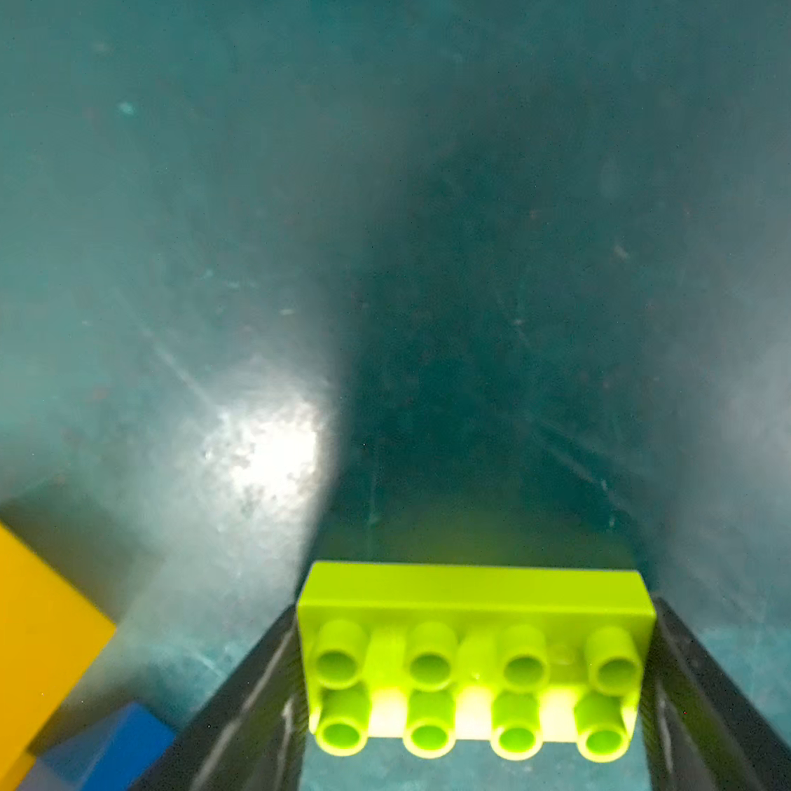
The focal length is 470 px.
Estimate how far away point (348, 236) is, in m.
0.071
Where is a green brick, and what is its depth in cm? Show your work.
Location: (445, 655)
Edges: (304, 657), (642, 668)
Apparent size = √((642 - 304)² + (668 - 657)²) = 338 px
Real size ≈ 5.7 cm
Depth = focal length × real size / apparent size = 470 × 5.7 / 338 = 7.9 cm
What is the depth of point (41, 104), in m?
0.065
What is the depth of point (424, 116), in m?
0.065
